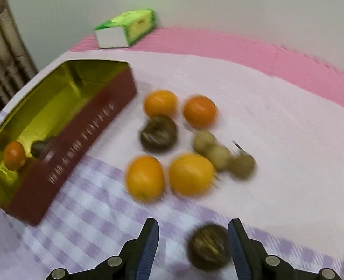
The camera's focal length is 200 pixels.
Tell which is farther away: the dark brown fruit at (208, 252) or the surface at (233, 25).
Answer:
the surface at (233, 25)
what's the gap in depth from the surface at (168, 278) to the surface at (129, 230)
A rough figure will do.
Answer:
approximately 3 centimetres
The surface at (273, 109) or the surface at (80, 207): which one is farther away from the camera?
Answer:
the surface at (273, 109)
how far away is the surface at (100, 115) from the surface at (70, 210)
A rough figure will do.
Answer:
approximately 11 centimetres
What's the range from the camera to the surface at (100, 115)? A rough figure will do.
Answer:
approximately 23 centimetres
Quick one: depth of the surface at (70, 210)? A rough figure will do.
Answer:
approximately 18 centimetres
